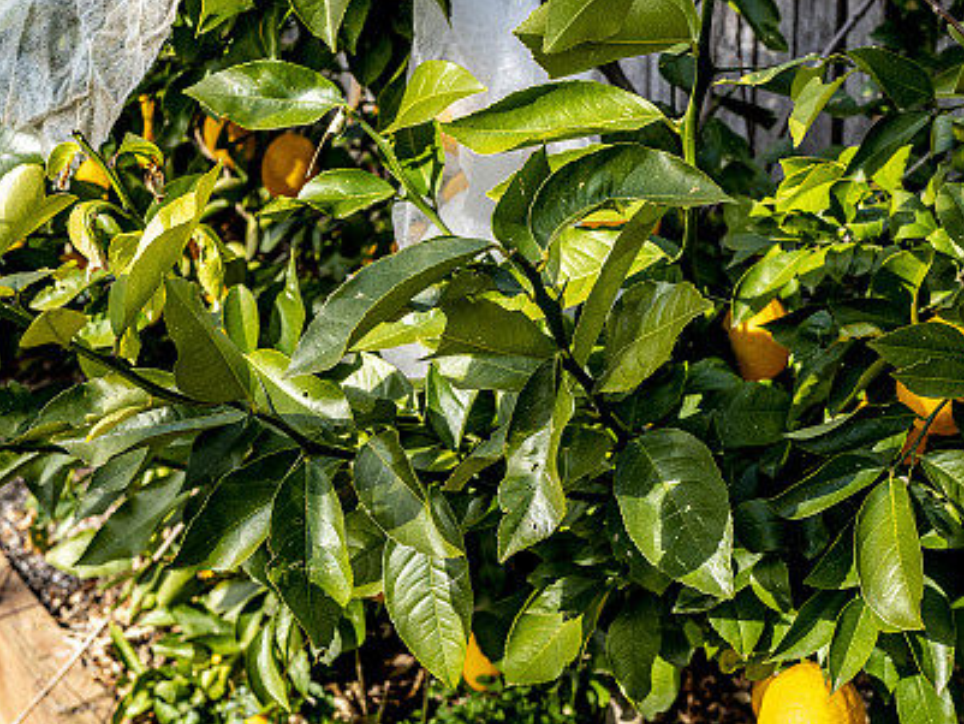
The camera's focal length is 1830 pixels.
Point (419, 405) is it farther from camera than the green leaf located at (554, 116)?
Yep.

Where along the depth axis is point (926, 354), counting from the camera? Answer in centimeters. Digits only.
100.7

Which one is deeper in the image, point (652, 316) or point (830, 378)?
point (830, 378)

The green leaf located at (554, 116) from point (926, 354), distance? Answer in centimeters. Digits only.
24.5

